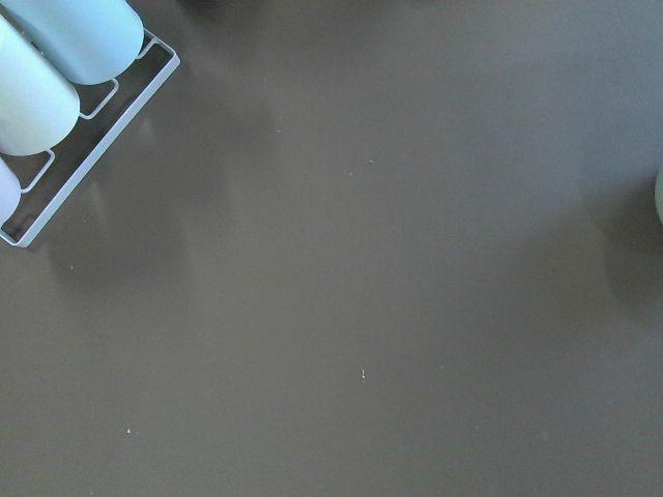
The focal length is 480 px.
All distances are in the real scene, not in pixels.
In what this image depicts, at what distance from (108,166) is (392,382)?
0.320 m

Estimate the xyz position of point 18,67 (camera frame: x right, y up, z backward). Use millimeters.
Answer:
(-205, 120, -313)

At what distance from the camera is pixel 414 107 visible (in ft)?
1.476

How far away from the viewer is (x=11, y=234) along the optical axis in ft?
1.407

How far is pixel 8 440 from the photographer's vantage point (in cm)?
40.8

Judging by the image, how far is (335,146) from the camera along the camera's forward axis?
0.444 metres

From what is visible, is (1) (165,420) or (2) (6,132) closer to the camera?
(2) (6,132)

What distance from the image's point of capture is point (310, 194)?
43.9 cm

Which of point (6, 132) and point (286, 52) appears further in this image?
point (286, 52)

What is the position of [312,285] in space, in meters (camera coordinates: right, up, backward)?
(-0.017, -0.030, -0.428)

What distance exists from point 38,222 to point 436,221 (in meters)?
0.355

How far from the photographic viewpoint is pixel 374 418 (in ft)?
1.360

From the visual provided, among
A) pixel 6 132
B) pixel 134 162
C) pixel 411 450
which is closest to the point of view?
pixel 6 132

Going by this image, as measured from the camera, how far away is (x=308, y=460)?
0.410 m

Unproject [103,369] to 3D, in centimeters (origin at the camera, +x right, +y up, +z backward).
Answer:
(-19.8, -10.2, -41.7)

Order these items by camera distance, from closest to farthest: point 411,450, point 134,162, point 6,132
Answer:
point 6,132, point 411,450, point 134,162

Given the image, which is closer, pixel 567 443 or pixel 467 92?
pixel 567 443

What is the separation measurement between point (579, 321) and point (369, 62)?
0.304 metres

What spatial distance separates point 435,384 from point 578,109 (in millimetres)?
289

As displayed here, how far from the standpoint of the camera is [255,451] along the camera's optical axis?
1.345ft

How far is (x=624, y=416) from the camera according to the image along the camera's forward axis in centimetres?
41.8

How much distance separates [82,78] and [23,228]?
159 millimetres

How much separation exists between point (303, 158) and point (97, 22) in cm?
19.0
